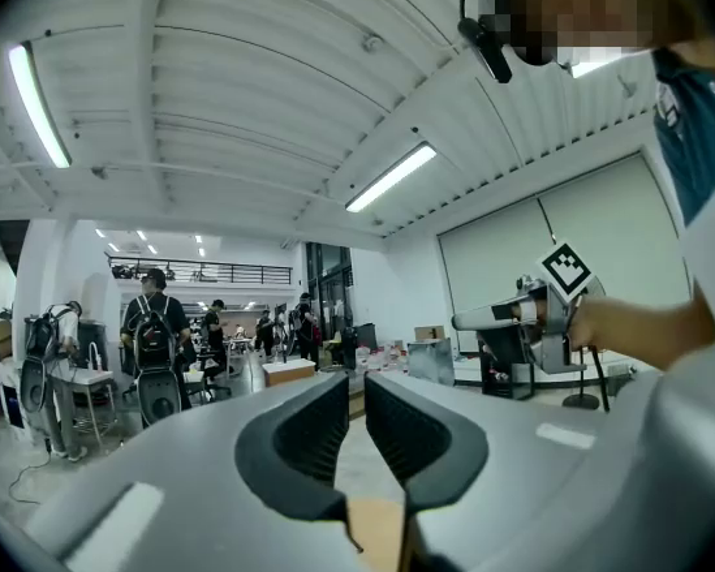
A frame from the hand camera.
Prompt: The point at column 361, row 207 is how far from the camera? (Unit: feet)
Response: 7.3

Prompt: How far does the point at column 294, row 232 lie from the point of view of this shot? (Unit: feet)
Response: 9.7

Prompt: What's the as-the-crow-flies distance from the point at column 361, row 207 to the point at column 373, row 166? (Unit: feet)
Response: 1.7

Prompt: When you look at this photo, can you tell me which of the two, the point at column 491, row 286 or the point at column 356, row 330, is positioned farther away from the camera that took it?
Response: point at column 356, row 330

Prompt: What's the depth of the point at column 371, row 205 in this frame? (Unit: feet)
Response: 9.4

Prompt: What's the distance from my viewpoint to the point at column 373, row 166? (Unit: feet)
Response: 6.7

